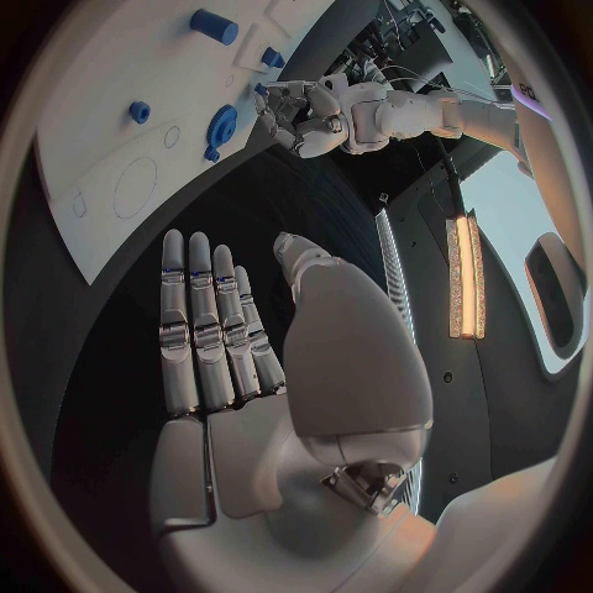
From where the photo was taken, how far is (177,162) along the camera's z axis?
167mm

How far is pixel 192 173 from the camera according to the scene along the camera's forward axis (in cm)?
21.7

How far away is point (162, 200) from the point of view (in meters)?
0.187

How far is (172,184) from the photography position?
0.188m

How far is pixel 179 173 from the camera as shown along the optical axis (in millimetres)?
189
